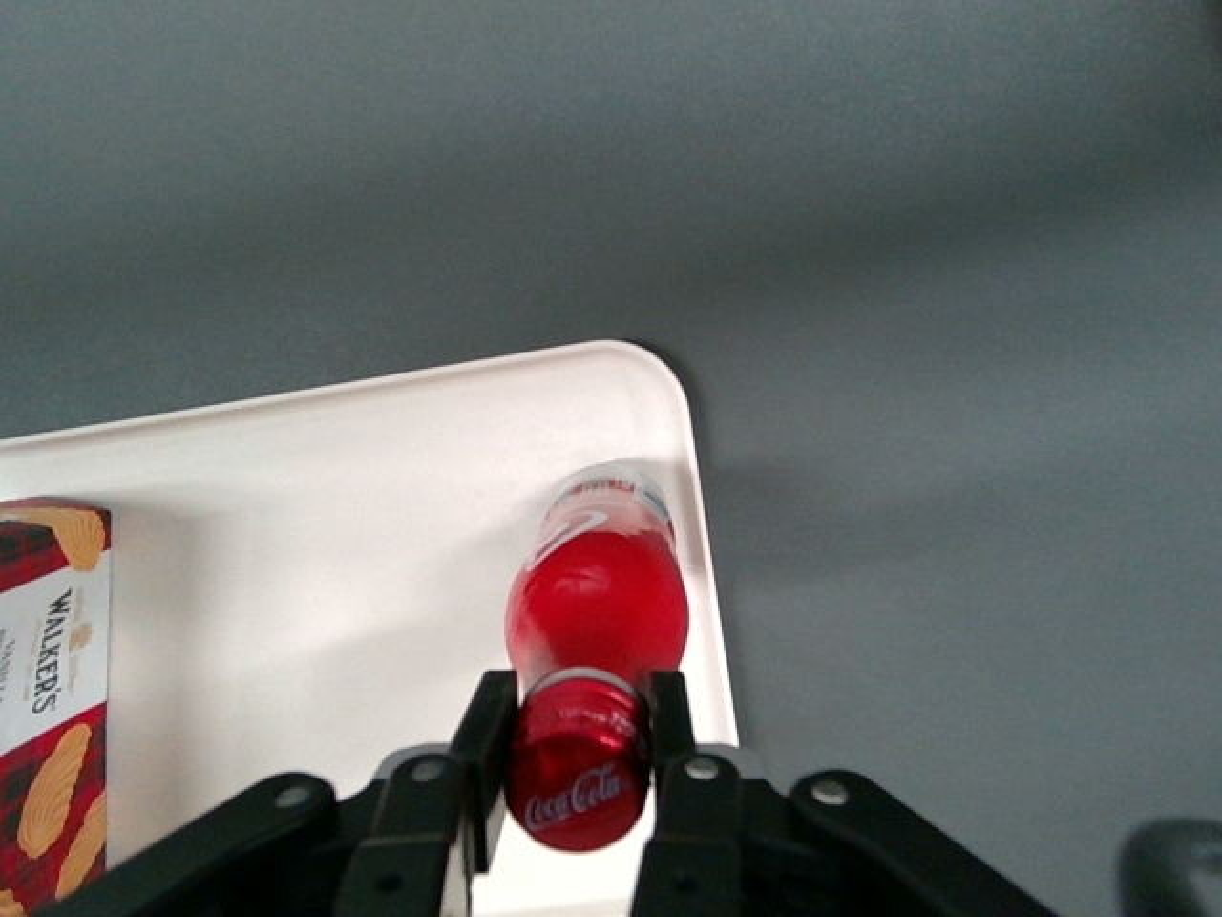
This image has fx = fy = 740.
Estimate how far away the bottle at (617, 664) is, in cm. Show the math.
Real size ≈ 3.9 cm
Edge pixels: (512, 664), (678, 664)
Size in the image = 678 − 512 = 166 px
Depth = focal length × real size ÷ size in the image = 740 × 3.9 ÷ 166 = 17.4 cm
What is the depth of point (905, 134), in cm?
30.1
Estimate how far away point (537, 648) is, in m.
0.161
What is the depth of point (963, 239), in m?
0.305
